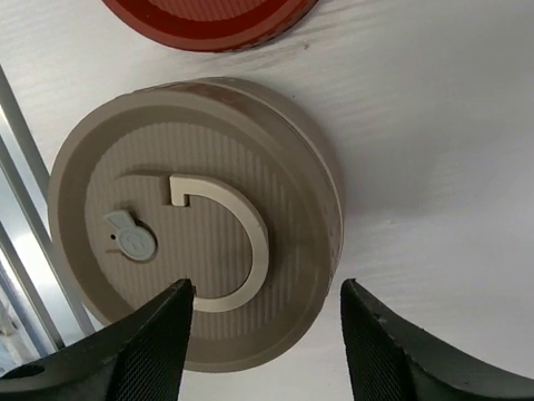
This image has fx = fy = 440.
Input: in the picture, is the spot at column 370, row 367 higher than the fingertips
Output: no
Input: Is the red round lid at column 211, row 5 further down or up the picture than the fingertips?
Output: up
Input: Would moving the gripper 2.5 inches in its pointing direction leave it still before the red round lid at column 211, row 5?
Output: yes
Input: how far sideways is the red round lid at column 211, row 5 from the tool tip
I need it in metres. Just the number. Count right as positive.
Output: -0.022
